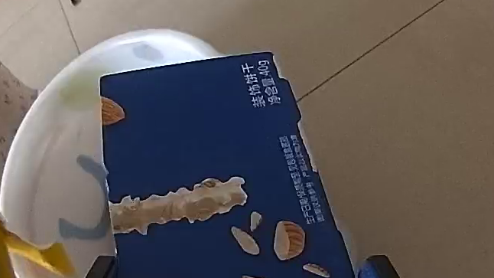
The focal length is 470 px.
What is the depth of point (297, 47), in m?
0.64
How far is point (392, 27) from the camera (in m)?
0.60
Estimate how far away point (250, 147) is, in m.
0.13
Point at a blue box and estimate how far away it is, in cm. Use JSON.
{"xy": [222, 210], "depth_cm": 11.8}
